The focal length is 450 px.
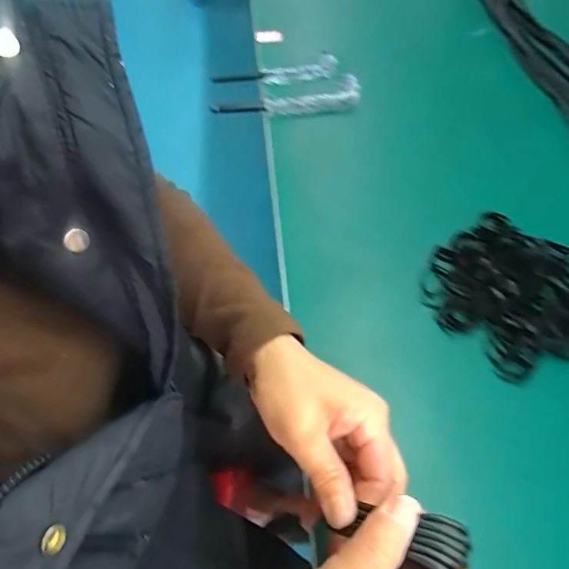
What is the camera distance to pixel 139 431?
22.6cm

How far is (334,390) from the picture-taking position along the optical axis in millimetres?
266

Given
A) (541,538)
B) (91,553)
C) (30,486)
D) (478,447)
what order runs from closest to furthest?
1. (30,486)
2. (91,553)
3. (541,538)
4. (478,447)

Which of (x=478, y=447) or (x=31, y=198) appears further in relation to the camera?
(x=478, y=447)

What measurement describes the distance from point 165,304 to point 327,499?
0.139 metres

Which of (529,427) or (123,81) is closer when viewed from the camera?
(123,81)

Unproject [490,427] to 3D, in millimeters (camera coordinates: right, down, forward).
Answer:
(173, 119, 378)

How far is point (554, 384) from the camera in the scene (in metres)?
0.365

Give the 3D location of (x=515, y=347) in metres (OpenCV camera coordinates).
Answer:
(0.191, 0.052, 0.373)

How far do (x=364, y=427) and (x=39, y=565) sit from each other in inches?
6.59

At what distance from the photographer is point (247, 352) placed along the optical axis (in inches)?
11.50

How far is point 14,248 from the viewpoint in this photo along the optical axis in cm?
19.4

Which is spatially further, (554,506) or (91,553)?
(554,506)

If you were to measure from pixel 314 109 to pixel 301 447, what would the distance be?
408 mm

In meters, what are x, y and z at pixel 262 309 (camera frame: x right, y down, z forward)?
(-0.015, 0.017, 0.302)

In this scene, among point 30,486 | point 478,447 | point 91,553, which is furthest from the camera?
point 478,447

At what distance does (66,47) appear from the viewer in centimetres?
18.6

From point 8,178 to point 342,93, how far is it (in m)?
0.458

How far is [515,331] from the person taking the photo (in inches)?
14.66

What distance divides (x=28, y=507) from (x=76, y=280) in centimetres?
9.5

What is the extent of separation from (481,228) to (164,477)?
35.5 centimetres

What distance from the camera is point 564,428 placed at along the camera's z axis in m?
0.349

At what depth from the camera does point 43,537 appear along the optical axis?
179 mm
